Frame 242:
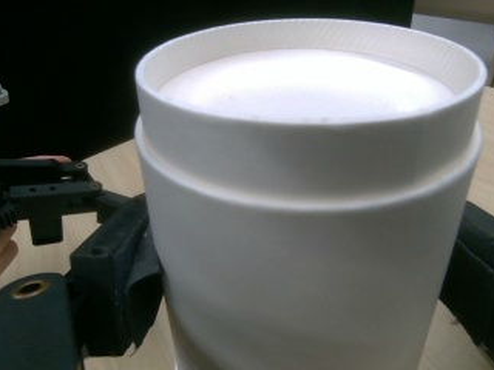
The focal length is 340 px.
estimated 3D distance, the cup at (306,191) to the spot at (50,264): 0.332 metres
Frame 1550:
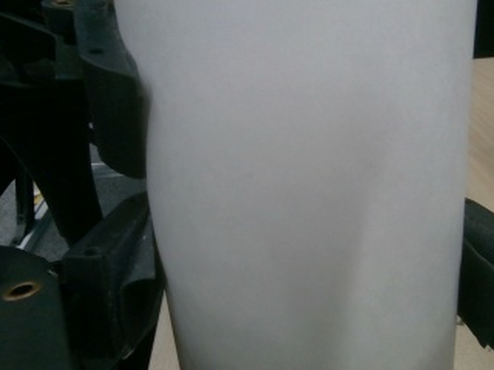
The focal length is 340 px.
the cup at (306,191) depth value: 0.053 metres
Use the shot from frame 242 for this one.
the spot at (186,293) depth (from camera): 0.064 metres
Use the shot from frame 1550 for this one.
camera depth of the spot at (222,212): 0.057 metres
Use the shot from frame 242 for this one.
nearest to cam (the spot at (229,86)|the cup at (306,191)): The cup at (306,191)
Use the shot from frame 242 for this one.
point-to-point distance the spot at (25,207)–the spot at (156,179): 0.175 metres
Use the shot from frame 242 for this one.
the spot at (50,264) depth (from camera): 0.311 metres
